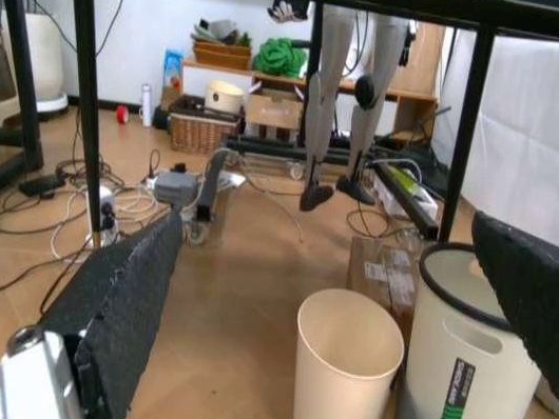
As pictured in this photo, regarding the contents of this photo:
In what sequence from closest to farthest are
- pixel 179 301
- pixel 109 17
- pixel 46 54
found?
pixel 179 301
pixel 46 54
pixel 109 17

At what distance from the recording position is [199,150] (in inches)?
85.64

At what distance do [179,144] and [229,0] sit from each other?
912mm

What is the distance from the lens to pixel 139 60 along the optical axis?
2.579 meters

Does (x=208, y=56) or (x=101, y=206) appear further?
(x=208, y=56)

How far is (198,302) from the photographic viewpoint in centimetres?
114.1

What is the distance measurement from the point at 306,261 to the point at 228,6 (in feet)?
5.654

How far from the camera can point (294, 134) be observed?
215.0 cm

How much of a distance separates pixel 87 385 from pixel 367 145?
4.636 feet

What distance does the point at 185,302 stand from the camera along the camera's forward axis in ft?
3.698

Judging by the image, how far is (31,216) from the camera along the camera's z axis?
140.6cm

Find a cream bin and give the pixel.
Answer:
[350,376]

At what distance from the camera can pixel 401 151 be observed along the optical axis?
2251 mm

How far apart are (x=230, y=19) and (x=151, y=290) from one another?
264.7cm

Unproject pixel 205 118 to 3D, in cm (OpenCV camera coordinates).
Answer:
(-45.2, -42.0, 211.0)

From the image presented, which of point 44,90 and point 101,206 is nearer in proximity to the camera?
point 101,206

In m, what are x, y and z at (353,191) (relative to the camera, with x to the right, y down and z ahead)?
(0.325, -0.061, 1.471)

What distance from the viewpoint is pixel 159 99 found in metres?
2.661
